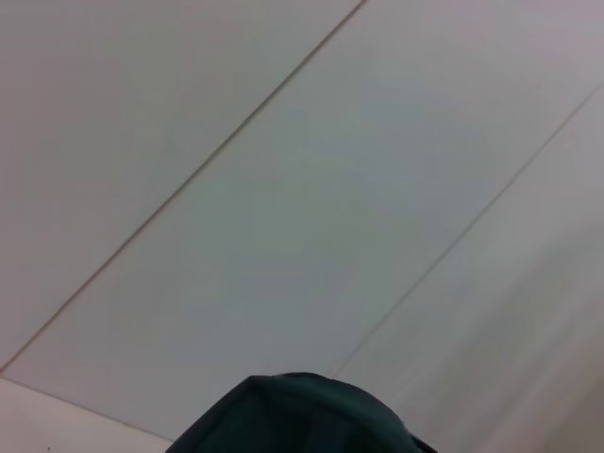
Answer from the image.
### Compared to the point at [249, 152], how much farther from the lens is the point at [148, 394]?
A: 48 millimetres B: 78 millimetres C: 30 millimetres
B: 78 millimetres

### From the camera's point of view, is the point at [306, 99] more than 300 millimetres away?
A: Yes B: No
A: Yes

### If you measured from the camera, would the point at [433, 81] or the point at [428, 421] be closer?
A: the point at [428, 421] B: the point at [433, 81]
B: the point at [433, 81]

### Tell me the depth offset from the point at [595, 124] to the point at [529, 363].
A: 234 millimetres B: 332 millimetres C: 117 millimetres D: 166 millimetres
B: 332 millimetres

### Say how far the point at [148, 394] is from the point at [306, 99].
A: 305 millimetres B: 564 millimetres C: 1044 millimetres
A: 305 millimetres

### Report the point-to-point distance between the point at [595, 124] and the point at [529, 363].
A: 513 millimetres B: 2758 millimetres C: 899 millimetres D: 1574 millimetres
A: 513 millimetres

